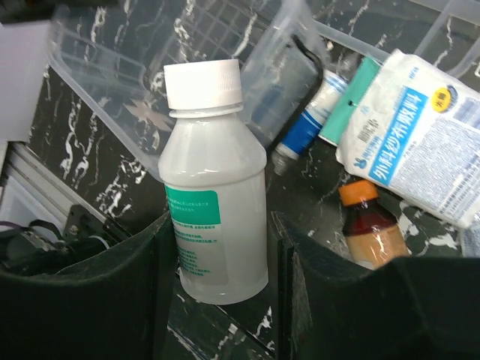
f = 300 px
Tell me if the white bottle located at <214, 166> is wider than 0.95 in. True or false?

True

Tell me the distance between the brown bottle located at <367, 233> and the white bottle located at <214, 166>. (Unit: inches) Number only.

6.6

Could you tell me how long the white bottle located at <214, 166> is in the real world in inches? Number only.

3.8

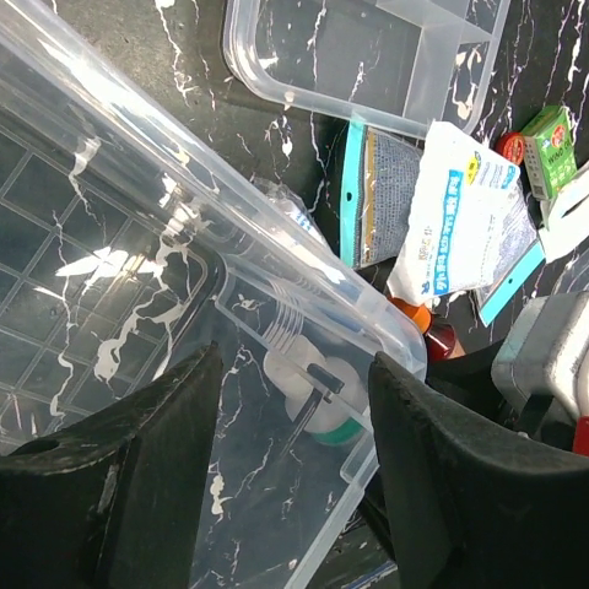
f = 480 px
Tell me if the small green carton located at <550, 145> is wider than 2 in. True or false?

False

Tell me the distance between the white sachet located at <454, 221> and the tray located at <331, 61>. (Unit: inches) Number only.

4.2

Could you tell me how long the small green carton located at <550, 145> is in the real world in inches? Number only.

2.5

